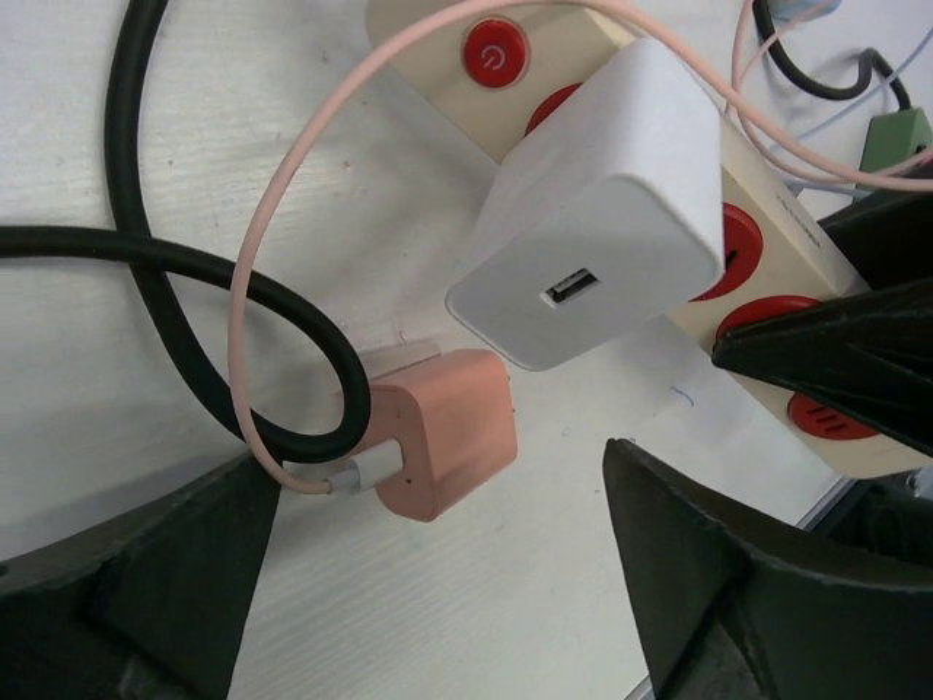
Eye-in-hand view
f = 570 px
- How deep is the red switch near x=493, y=47 relative to the fingertips, in the gripper's pointing direction?
- The red switch near x=493, y=47 is 6.4 cm ahead.
- Compute the lateral displacement of the white plug near x=598, y=236 from the center of the fingertips.
- About 3.0 cm to the right.
- The red switch near x=493, y=47: left or right of the hand?
- Right, as far as I can tell.
